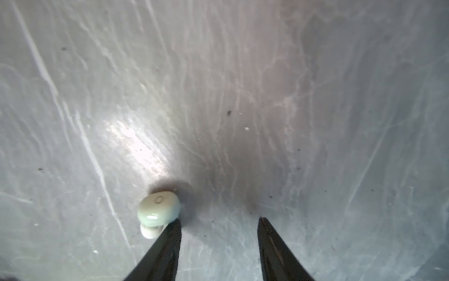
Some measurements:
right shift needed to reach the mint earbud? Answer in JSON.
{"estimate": false}

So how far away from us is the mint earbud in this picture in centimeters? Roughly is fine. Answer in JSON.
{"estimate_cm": 8}

